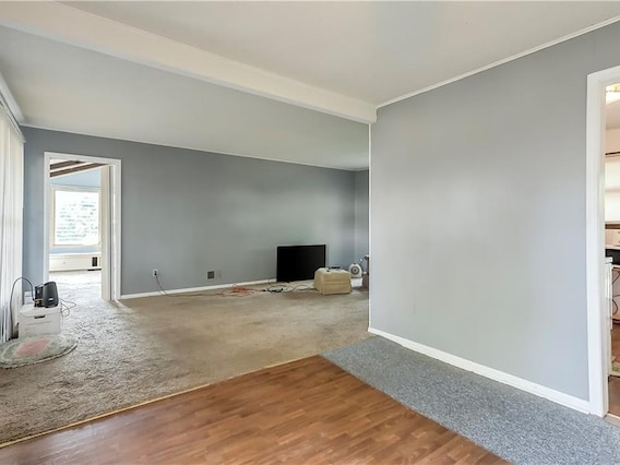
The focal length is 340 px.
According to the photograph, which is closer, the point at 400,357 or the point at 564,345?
the point at 564,345

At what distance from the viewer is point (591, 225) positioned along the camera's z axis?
83.7 inches

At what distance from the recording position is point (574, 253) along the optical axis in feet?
7.24

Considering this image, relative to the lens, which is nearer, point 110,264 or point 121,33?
point 121,33

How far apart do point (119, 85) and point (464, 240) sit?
136 inches

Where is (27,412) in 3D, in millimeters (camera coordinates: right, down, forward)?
(-1776, 1132, 2241)

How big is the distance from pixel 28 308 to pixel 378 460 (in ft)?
13.1

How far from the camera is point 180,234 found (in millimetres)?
6081

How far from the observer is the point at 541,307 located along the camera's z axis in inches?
93.7

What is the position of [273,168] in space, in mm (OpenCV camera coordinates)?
(-745, -1314, 7113)

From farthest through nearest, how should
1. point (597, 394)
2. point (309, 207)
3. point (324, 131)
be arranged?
point (309, 207), point (324, 131), point (597, 394)

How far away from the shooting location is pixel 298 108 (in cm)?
390

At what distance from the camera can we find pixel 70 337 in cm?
368

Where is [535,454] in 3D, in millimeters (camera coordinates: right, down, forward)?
(1186, 1168, 1764)

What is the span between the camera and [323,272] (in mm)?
6003

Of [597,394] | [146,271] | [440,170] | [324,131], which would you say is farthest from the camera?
[146,271]

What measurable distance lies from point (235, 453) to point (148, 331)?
249 centimetres

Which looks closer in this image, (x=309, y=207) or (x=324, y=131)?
(x=324, y=131)

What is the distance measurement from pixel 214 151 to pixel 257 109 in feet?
8.61

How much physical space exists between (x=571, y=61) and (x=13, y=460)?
13.1 feet

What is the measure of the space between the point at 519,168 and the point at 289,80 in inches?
78.4

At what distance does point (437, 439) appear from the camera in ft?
6.29

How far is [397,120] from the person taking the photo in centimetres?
342
